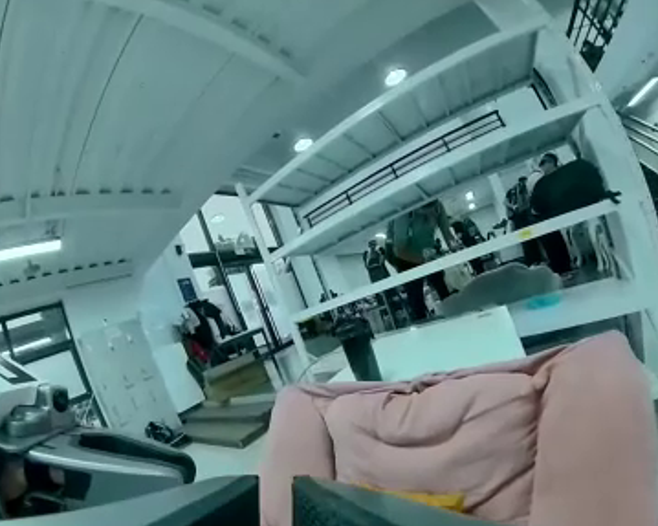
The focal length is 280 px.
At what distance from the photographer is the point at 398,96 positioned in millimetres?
1405

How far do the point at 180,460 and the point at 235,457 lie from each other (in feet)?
8.429

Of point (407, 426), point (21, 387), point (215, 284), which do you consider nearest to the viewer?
point (21, 387)

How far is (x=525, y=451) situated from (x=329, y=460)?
350 millimetres

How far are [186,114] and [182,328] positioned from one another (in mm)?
3399

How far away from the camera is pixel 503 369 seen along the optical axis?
0.370m

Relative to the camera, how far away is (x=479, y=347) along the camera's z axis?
75.0cm

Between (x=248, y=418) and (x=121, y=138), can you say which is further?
(x=248, y=418)

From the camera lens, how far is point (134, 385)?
9.741ft

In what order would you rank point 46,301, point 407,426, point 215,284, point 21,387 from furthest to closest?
point 215,284 > point 46,301 > point 407,426 > point 21,387

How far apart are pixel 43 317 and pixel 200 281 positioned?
114.58 inches

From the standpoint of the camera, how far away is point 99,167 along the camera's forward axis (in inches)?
81.78

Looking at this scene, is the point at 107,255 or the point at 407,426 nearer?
the point at 407,426

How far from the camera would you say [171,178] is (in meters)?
2.881

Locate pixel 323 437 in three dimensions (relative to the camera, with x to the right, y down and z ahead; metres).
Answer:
(-0.001, 0.344, 0.483)

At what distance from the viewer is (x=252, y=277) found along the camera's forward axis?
620.7 cm

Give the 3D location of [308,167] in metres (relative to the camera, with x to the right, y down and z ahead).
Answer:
(-0.117, -0.614, 1.817)

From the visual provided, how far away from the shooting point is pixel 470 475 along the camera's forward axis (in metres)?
0.308

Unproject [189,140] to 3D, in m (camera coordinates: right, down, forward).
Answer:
(-1.281, -1.256, 2.500)

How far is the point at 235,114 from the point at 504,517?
3.062m

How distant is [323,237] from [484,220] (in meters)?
5.673

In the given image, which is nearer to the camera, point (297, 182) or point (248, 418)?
point (297, 182)

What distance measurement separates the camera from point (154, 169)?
2.587 m
